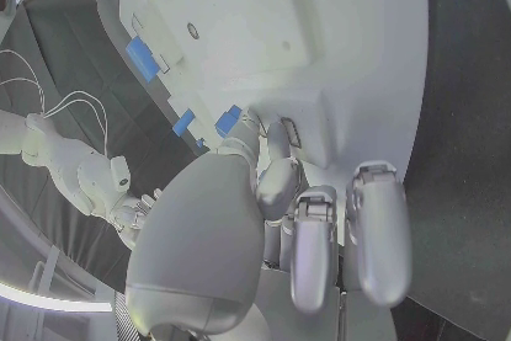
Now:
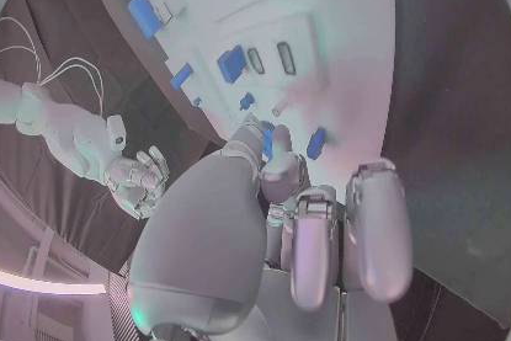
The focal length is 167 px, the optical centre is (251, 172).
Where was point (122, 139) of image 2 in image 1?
[126, 180]
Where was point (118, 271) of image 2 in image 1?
[125, 292]
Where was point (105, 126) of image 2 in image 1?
[109, 167]
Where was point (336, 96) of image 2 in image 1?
[344, 169]
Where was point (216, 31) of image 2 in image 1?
[216, 86]
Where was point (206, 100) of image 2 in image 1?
[209, 143]
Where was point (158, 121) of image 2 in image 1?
[163, 145]
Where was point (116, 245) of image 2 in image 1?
[122, 267]
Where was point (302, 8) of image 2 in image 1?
[309, 83]
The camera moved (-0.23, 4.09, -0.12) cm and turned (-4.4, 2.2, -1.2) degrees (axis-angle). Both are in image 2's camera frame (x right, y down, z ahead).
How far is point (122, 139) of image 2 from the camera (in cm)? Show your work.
Match in image 1: (126, 180)
Lens distortion: too large to triangulate
Depth by eye ~ 27.5 cm
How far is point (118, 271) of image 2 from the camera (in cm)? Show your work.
Match in image 1: (125, 292)
Lens distortion: too large to triangulate
Depth by eye ~ 110.7 cm
